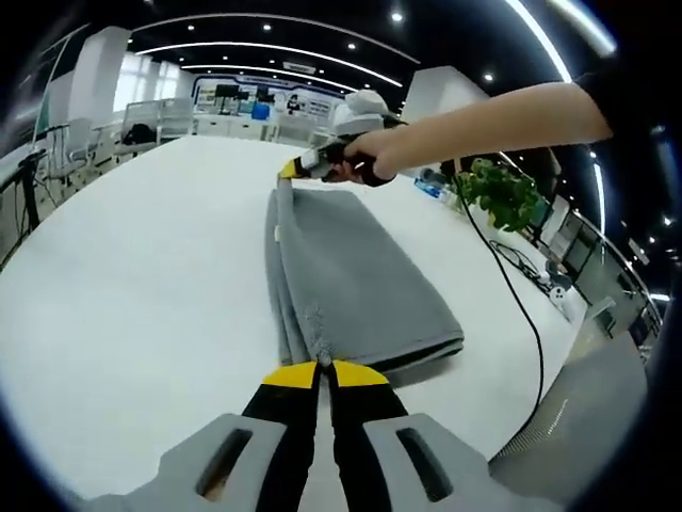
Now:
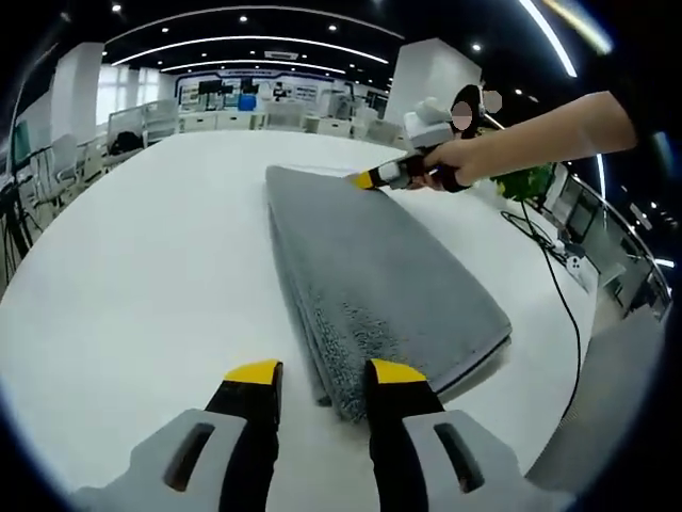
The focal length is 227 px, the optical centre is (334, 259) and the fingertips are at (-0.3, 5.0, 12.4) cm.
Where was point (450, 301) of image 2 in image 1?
[403, 305]
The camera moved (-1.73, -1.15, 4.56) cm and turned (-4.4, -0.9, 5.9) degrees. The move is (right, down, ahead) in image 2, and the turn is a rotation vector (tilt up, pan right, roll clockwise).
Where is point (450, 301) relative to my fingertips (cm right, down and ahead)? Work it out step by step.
Same point in image 1: (403, 305)
Lens distortion: too large to triangulate
Depth: about 15.3 cm
Right of the camera: about 8.8 cm
Down from the camera: about 3.2 cm
From the fingertips = (right, down, depth) - fingertips = (8.8, 3.2, 15.3) - (-0.3, 5.0, 12.4) = (9.1, -1.8, 2.9) cm
Between the fingers? no
